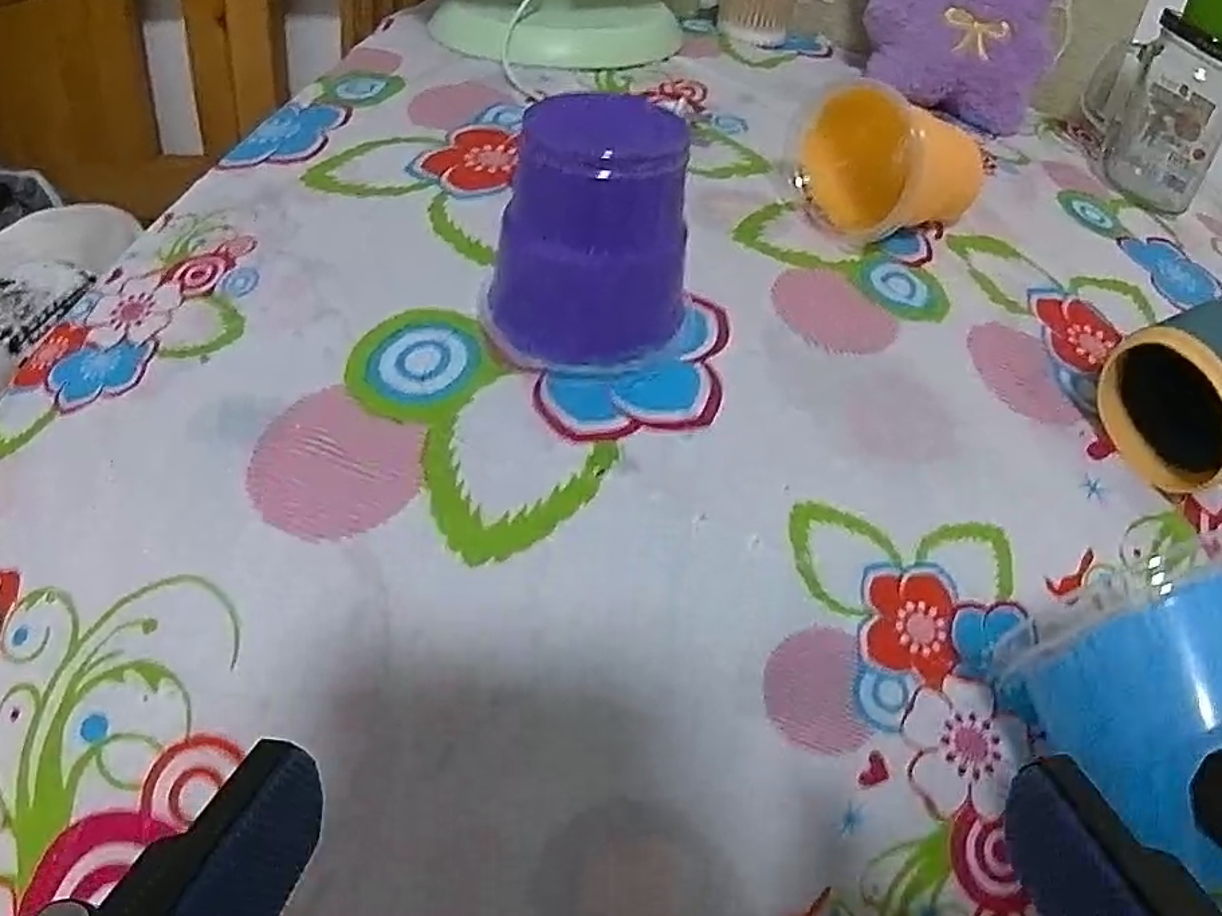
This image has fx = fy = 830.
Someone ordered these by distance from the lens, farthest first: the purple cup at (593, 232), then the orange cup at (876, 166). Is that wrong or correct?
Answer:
wrong
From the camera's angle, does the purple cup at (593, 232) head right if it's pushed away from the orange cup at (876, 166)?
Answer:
no
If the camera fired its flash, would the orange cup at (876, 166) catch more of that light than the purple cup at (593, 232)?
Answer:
no
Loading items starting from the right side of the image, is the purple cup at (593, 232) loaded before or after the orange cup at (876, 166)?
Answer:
after
